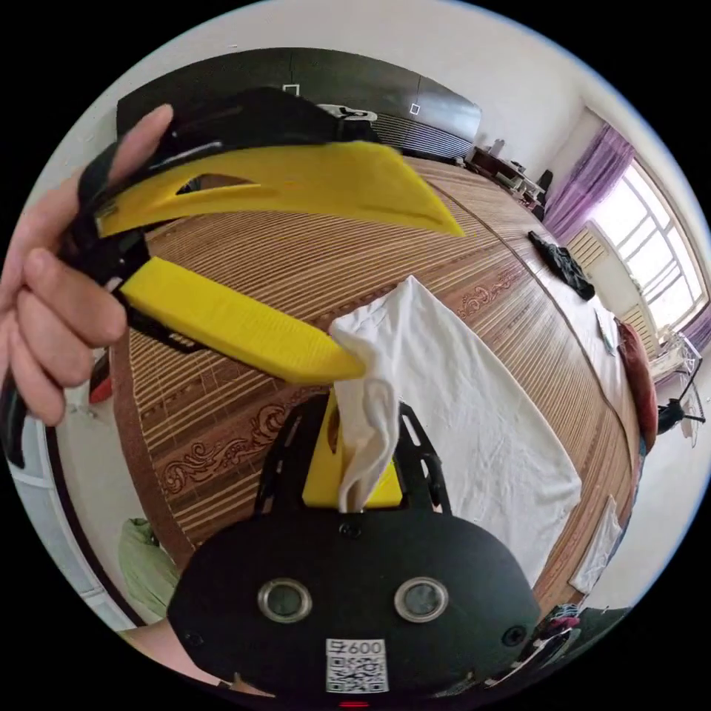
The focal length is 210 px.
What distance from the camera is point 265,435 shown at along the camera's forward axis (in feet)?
0.73

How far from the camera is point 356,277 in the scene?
0.33 m

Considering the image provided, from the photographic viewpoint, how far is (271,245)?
33.2 centimetres

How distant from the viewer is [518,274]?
45.2 cm

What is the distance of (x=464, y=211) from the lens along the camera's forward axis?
0.53 m

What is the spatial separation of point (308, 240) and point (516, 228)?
0.89 metres

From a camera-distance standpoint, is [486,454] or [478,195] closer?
[486,454]

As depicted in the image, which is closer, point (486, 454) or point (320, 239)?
point (486, 454)

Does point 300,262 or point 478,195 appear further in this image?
point 478,195

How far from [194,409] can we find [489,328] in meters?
0.50

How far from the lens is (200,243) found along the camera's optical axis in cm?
31.0

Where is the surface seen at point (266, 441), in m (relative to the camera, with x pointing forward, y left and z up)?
(0.220, 0.104, -0.090)

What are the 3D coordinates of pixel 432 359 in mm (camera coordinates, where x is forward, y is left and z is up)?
(290, -110, 8)

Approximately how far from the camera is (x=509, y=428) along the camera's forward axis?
27.5 centimetres

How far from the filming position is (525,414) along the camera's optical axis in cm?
29.2

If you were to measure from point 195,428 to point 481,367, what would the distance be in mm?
426

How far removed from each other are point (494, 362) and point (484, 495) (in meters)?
0.22

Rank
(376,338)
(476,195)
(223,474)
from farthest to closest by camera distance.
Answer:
(476,195) > (376,338) > (223,474)

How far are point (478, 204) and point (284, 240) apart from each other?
2.626 ft

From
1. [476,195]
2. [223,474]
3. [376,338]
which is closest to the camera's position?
[223,474]

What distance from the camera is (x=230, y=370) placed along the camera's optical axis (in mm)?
243

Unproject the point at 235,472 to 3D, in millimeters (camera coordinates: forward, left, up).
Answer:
(201, 142, -127)

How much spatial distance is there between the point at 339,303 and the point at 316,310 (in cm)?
3.8
